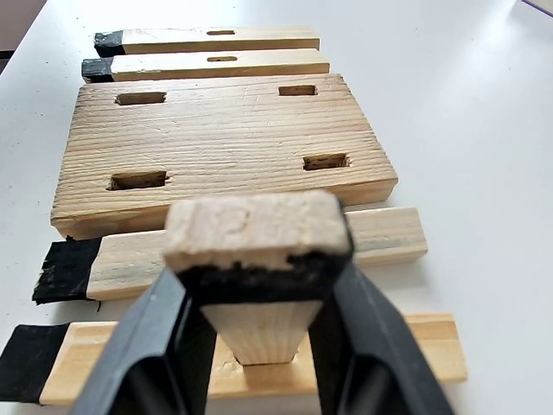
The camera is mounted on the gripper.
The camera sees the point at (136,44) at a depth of 222mm.
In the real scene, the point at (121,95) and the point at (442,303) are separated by 239mm, point to point.
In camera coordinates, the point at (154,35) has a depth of 231mm.
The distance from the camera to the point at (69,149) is 151mm.
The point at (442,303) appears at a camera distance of 144mm.
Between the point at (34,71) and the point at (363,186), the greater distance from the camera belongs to the point at (34,71).
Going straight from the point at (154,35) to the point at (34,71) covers 115mm.
